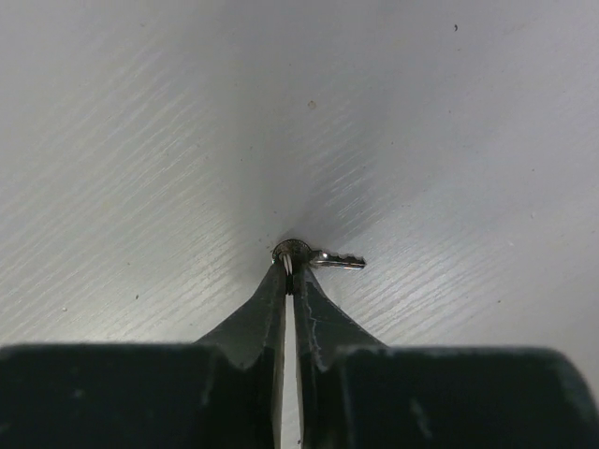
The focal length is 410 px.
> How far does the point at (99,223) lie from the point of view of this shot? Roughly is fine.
0.15 meters
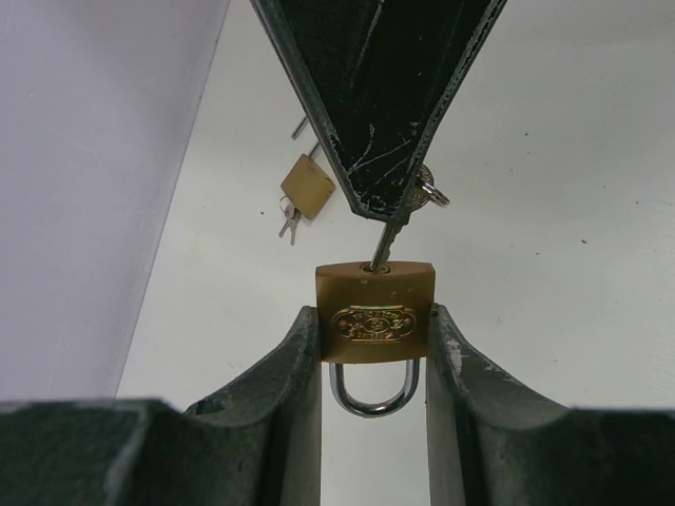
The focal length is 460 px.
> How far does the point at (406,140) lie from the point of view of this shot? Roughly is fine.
0.11 meters
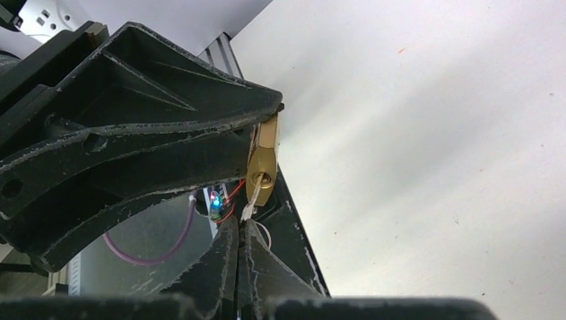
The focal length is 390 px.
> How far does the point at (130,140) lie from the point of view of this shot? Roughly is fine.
0.15 meters
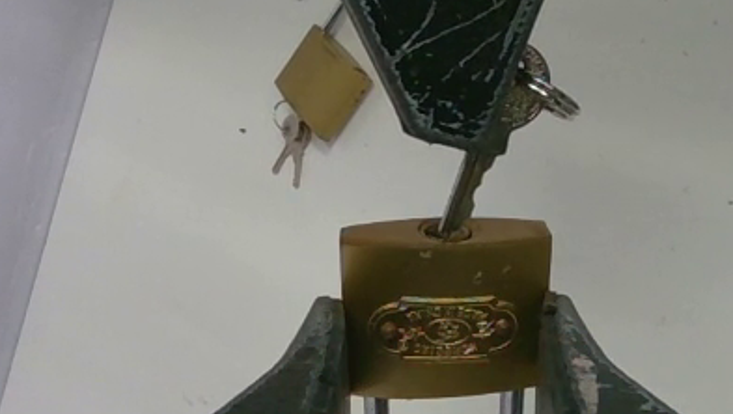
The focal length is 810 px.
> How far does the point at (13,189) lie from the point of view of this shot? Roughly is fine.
0.75 meters
